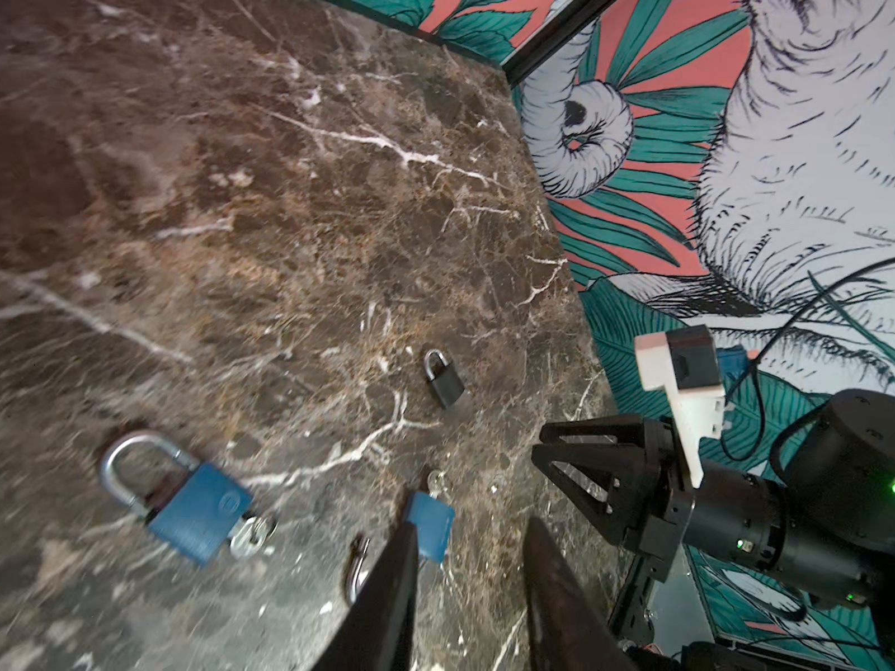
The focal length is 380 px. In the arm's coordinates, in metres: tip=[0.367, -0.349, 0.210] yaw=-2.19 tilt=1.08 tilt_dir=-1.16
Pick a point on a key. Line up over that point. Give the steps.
Key: pixel (251, 530)
Where the gripper would land: (239, 516)
Error right in the image ≈ 0.010 m
Error up in the image ≈ -0.007 m
Image right, in the arm's axes = (cos(yaw), sin(yaw)) = (cos(-2.19), sin(-2.19)) = (-0.580, -0.814)
Image up, in the arm's axes = (-sin(yaw), cos(yaw)) = (0.814, -0.580)
Move = error right × image right + error up × image up = 0.010 × (-0.580, -0.814) + (-0.007) × (0.814, -0.580) = (-0.011, -0.004) m
Target = tip + move = (0.367, -0.349) + (-0.011, -0.004) = (0.356, -0.353) m
Distance to move = √((-0.011)² + (-0.004)²) = 0.012 m
Lined up before the move (within 0.02 m)? 0.012 < 0.02, so yes
